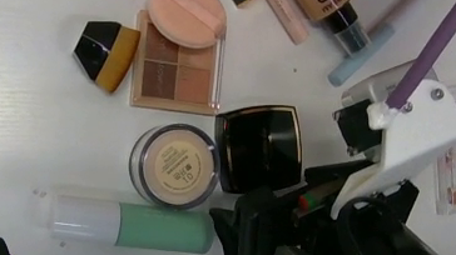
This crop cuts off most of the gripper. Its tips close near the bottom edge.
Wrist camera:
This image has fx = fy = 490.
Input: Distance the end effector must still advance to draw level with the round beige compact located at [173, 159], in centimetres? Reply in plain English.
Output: 15.8 centimetres forward.
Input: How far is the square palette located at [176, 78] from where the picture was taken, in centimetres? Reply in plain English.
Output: About 36.2 centimetres from the camera.
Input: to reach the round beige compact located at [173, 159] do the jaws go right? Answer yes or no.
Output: Yes.
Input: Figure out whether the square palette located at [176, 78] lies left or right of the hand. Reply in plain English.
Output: From what I can see, right.
